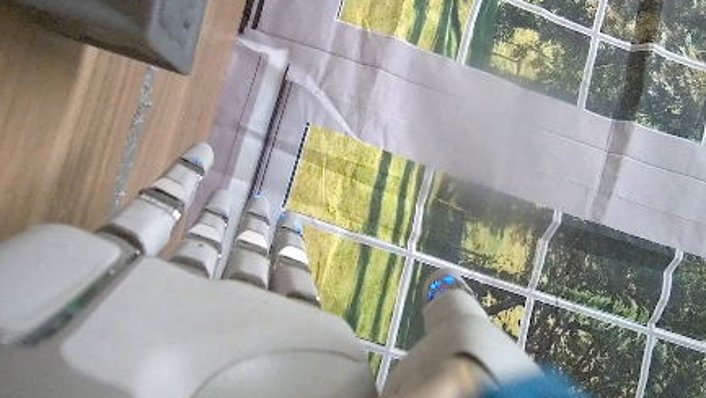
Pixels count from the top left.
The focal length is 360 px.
(1) Tell me by how much the surface at (571, 207) is farther from the camera than the surface at (61, 28). Use a full sentence.
Solution: The distance from the camera to the surface at (571, 207) exceeds that to the surface at (61, 28) by 47.1cm.
(2) Tell me by how much the surface at (680, 349) is farther from the camera than the surface at (403, 66). Use a full sentence.
Solution: The distance from the camera to the surface at (680, 349) exceeds that to the surface at (403, 66) by 8.8cm.
(3) Tell me by how much the surface at (428, 4) is farther from the camera than the surface at (219, 20). Use a full sentence.
Solution: The distance from the camera to the surface at (428, 4) exceeds that to the surface at (219, 20) by 17.1cm.
(4) distance camera the surface at (551, 191)
Use a full sentence.
Solution: The camera is separated from the surface at (551, 191) by 59.0cm.
(5) What is the distance between the surface at (61, 28) and the surface at (219, 20), measured point to point? Use a full sentence.
Solution: The surface at (61, 28) and the surface at (219, 20) are 28.8cm apart.
(6) Length of the straight line joining the surface at (680, 349) and the surface at (403, 66)? Use a full sentence.
Solution: The distance of the surface at (680, 349) from the surface at (403, 66) is about 58.0cm.
